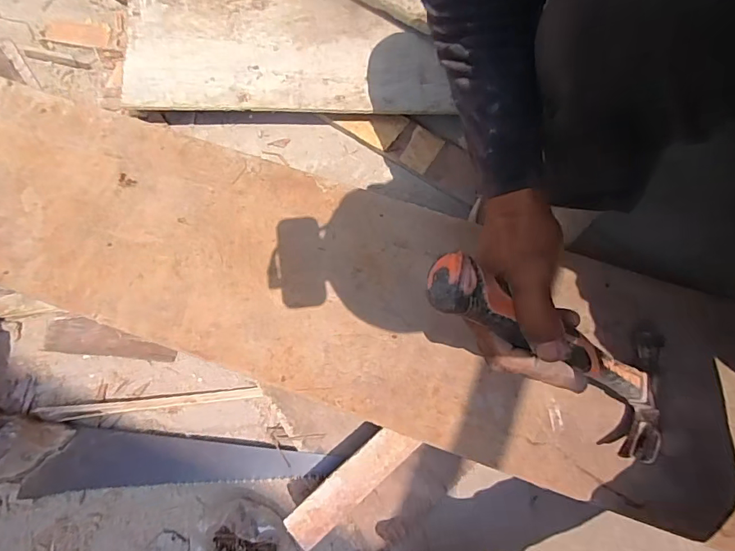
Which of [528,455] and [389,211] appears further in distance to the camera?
[389,211]

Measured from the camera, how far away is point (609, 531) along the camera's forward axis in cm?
51.0

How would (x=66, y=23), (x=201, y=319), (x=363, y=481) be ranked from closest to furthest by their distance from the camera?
(x=363, y=481), (x=201, y=319), (x=66, y=23)

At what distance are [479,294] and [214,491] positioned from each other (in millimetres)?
402

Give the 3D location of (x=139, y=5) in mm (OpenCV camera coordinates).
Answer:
(-294, -349, 583)

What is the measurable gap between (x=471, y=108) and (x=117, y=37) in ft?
1.88

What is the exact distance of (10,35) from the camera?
2.129 ft

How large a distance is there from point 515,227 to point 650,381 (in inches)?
9.66

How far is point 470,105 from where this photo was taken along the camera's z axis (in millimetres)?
332

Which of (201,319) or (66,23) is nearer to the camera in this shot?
(201,319)

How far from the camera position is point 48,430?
500 mm

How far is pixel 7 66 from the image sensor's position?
63.9 cm

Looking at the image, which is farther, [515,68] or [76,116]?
[76,116]

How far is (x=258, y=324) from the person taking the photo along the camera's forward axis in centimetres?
48.5

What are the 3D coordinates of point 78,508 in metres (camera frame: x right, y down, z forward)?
(-0.318, 0.257, 0.497)

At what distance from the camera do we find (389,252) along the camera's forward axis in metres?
0.52

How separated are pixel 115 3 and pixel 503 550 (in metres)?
0.89

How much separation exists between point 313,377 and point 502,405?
0.20 meters

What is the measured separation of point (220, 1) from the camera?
1.934 ft

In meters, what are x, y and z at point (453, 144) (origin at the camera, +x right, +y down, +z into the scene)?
(0.114, -0.173, 0.591)

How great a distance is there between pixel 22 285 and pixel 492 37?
0.54 metres

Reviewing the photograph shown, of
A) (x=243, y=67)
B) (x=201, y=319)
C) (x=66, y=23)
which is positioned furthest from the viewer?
(x=66, y=23)

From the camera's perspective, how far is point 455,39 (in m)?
0.32
